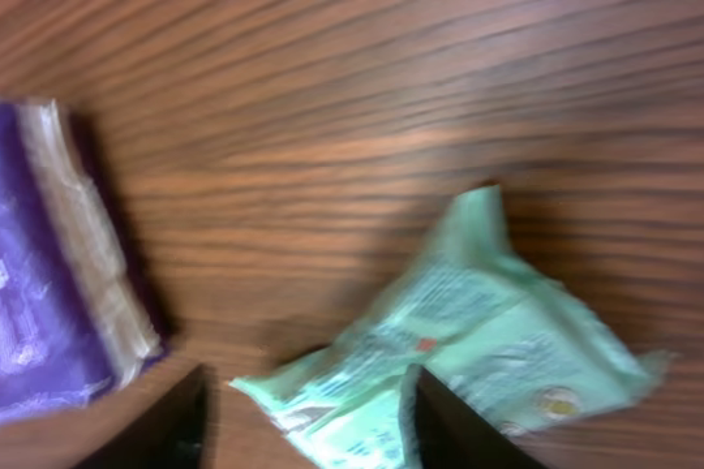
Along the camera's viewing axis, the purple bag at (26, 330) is 0.170 meters out.
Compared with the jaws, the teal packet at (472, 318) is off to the right.
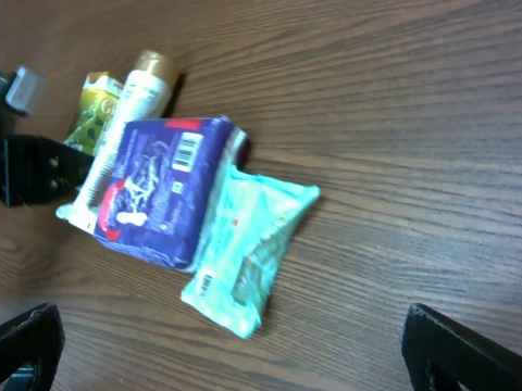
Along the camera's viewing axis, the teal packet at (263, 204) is 0.276 meters out.
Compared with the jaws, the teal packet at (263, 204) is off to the right.
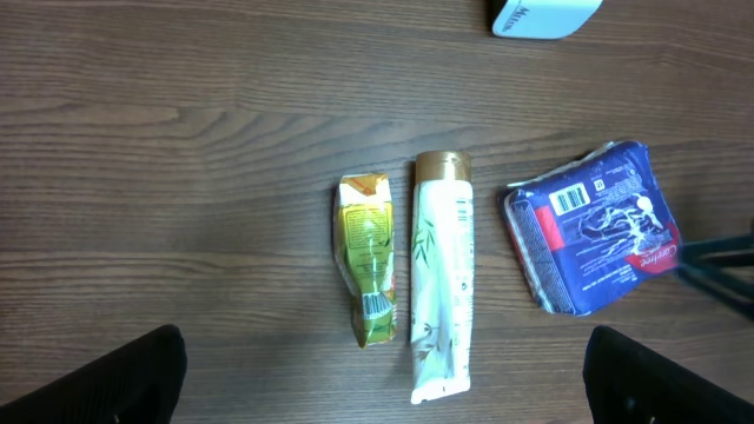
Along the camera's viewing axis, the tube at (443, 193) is 0.308 meters out.
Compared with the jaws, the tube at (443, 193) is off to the right.
